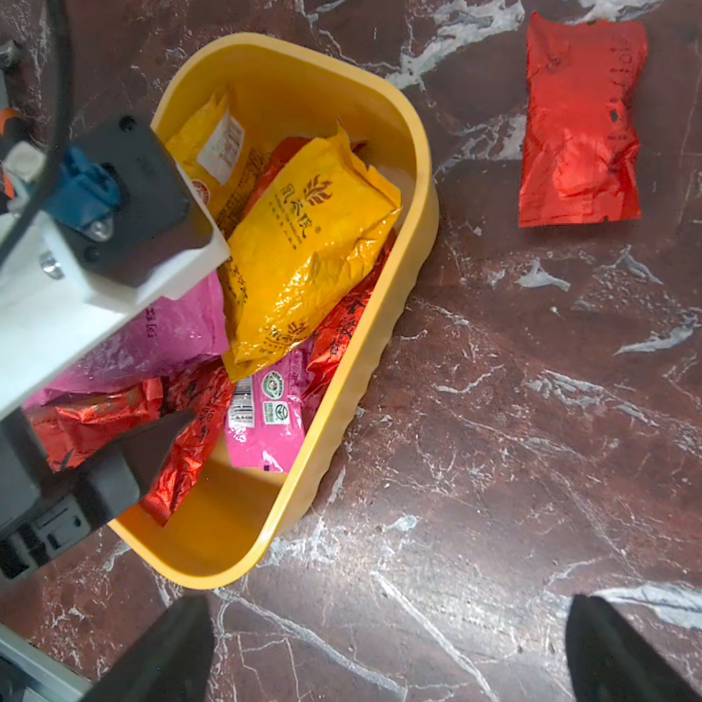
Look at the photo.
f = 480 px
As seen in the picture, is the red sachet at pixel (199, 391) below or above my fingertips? above
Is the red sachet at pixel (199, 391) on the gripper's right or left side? left
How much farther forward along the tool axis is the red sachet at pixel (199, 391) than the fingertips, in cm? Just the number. 14.8
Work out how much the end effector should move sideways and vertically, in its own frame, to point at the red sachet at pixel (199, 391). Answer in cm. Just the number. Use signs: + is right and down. (-9.6, 4.3)
